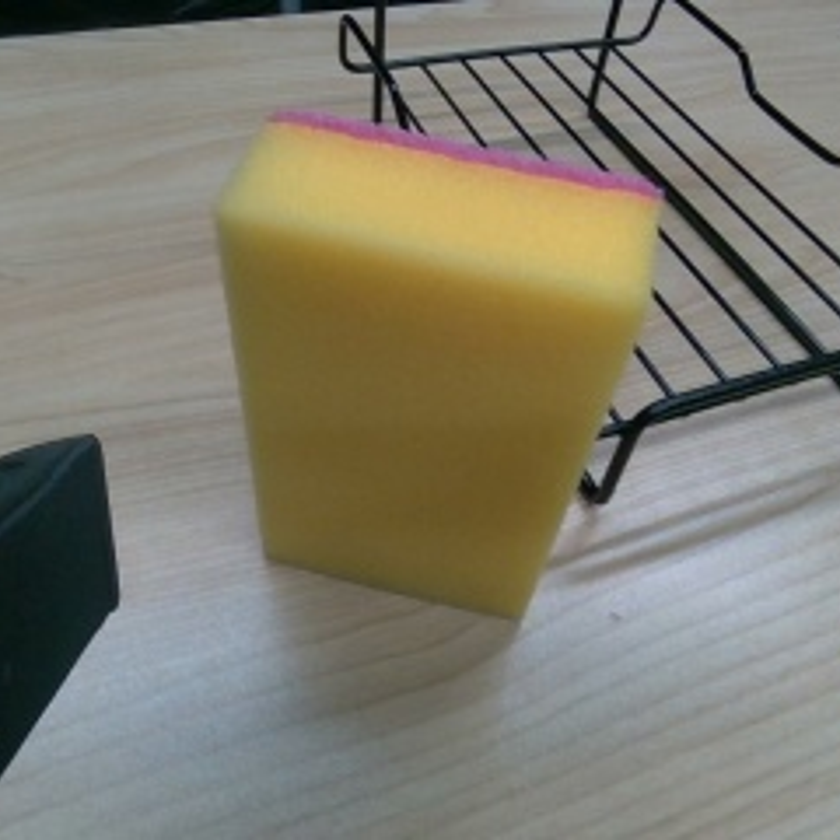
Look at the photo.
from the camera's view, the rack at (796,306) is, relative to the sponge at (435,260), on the right.
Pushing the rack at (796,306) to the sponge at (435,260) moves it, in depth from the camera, closer
